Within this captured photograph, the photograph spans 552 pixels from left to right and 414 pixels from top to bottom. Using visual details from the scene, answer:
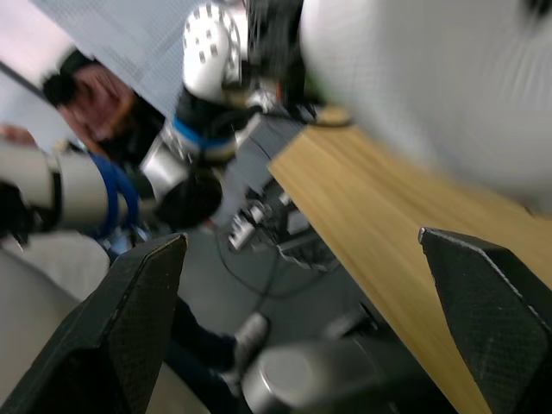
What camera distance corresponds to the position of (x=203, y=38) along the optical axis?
24.3 cm

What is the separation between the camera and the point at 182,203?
0.326 meters

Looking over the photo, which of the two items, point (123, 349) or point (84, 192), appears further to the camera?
point (84, 192)

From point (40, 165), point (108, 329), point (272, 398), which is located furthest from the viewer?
point (272, 398)

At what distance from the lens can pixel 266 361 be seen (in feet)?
1.322

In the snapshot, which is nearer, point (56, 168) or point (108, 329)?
point (108, 329)

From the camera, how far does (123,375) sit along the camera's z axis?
6.3cm

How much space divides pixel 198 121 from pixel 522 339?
0.878ft

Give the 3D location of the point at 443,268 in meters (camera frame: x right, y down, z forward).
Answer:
(0.046, 0.017, 0.090)

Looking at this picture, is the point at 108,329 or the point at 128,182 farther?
the point at 128,182

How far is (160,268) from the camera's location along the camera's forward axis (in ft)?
0.273

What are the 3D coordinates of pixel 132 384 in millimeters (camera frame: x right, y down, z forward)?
(-29, 36, 67)

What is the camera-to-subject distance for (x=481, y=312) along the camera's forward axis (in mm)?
74

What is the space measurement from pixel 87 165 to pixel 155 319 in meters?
0.250

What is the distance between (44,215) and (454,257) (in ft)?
0.908

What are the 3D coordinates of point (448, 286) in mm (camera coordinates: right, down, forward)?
(46, 21, 89)

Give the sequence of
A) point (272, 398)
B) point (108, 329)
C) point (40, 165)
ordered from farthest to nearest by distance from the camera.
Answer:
point (272, 398)
point (40, 165)
point (108, 329)

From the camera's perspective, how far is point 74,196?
0.865ft

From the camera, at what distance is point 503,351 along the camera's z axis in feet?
0.219

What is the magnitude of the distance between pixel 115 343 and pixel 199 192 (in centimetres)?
27.4

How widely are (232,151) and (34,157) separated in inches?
6.33

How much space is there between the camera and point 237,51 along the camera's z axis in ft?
0.786

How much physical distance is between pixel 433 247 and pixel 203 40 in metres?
0.222
